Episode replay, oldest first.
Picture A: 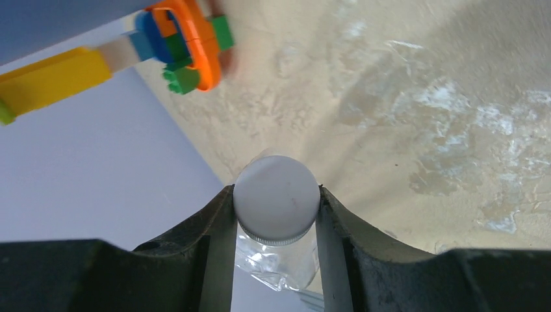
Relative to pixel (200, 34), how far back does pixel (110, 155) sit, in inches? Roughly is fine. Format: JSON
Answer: {"result_in": 16}
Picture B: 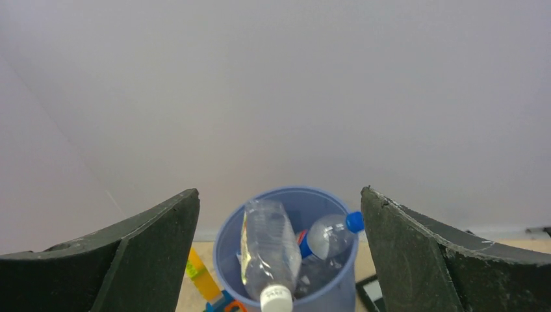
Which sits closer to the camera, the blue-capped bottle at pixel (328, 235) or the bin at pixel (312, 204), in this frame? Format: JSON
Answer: {"result": "blue-capped bottle"}
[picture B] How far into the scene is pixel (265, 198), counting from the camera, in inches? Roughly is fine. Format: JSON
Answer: {"result_in": 23}
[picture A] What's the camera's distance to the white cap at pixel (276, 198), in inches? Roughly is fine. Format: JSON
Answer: {"result_in": 5}
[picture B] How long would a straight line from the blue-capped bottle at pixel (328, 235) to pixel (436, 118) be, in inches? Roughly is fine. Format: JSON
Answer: {"result_in": 13}
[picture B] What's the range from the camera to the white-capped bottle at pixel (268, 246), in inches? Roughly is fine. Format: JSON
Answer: {"result_in": 17}
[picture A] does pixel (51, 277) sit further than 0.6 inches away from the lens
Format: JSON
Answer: {"result": true}
